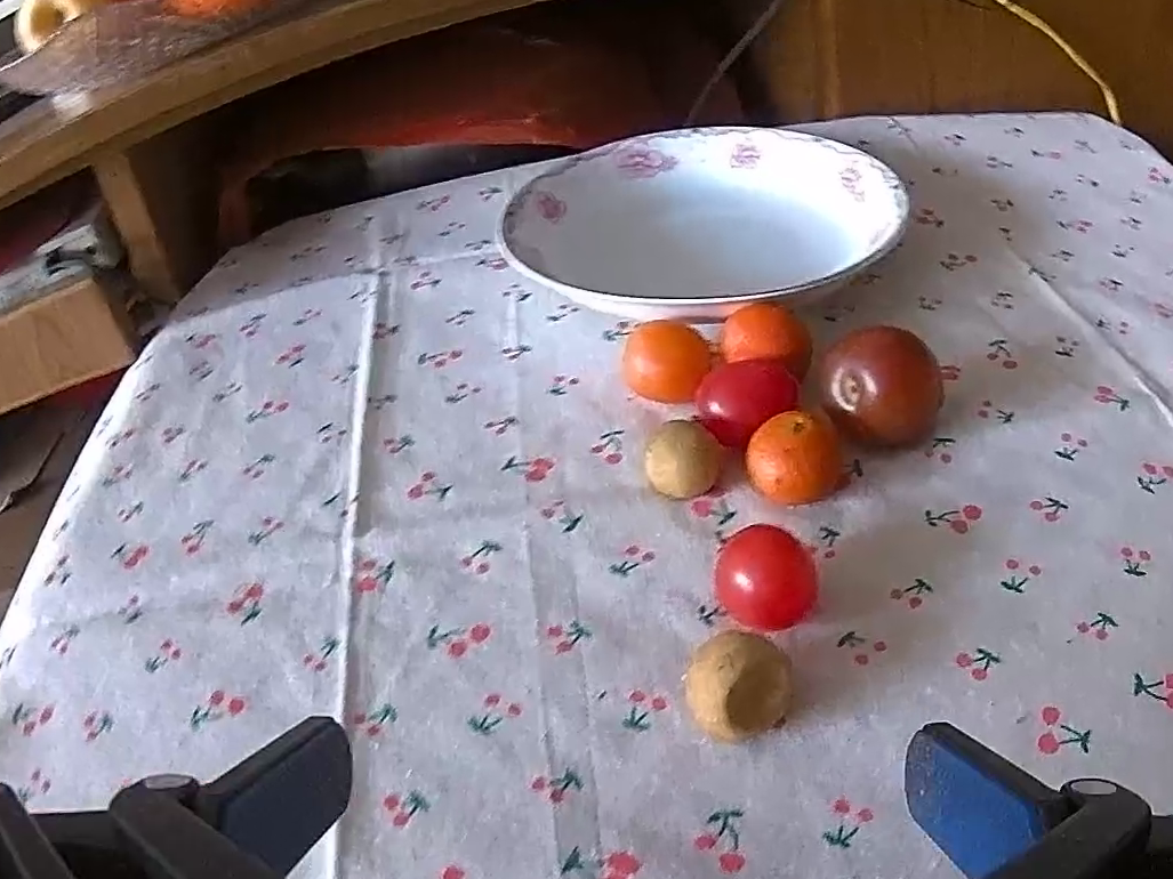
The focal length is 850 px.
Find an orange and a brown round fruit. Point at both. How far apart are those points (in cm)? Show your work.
Orange: pixel (795, 458), depth ≈ 26.1 cm
Brown round fruit: pixel (738, 686), depth ≈ 20.4 cm
Offset in the image plane ≈ 6.6 cm
Depth offset = 26.1 - 20.4 = 5.7 cm
Distance = sqrt(offset in the image plane^2 + depth offset^2) = sqrt(6.6^2 + 5.7^2) = 8.7 cm
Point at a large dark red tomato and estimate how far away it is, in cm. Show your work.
Position in the image: (883, 386)
Opposite edges: (871, 326), (890, 448)
Apparent size = sqrt((890 - 871)^2 + (448 - 326)^2) = 123 px
Physical size ≈ 4.1 cm
Depth = focal length * physical size / apparent size = 850 * 4.1 / 123 = 28.3 cm
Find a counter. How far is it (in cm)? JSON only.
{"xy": [441, 606], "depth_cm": 25.9}
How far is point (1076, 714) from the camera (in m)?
0.20
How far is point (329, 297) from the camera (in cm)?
40.9
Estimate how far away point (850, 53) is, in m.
0.43
